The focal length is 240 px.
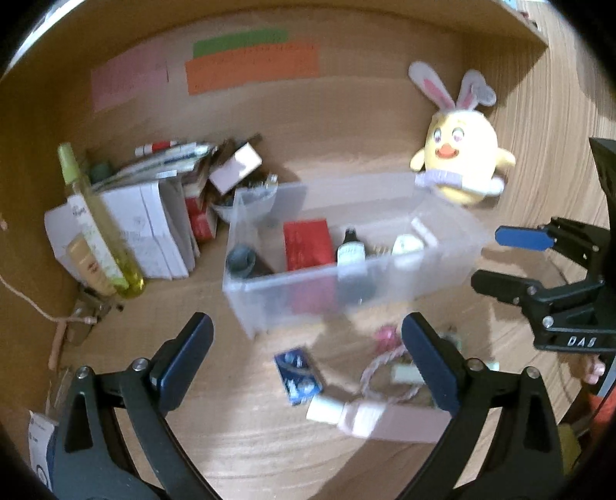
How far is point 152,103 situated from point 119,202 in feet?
0.618

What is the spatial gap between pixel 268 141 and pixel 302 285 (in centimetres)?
27.7

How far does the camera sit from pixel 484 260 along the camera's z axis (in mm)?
263

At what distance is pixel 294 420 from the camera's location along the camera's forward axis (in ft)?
0.490

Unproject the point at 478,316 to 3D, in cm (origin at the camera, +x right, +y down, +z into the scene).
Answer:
(18.6, 7.4, 20.1)

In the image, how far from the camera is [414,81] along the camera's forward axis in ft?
1.058

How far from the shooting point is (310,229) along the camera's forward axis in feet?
0.948

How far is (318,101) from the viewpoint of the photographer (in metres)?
0.332

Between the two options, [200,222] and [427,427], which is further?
[200,222]

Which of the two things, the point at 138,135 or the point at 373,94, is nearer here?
the point at 138,135

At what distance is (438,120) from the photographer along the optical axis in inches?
12.85

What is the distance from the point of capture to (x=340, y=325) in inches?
8.60

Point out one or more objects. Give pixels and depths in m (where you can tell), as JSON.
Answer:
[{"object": "blue packet", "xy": [298, 374], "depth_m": 0.175}, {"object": "pink-white cord", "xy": [385, 369]}, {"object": "clear plastic bin", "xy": [443, 265]}, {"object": "pink tube", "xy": [370, 418], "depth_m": 0.137}, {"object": "yellow-green bottle", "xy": [96, 227]}, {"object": "dark dropper bottle", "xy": [350, 250], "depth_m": 0.234}]

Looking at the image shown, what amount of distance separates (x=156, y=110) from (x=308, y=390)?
42.1 centimetres

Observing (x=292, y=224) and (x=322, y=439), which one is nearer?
(x=322, y=439)

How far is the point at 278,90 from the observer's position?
1.008 feet

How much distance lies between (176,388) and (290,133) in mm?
378

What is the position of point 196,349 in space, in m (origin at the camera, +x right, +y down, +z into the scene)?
(-0.046, 0.042, 0.084)
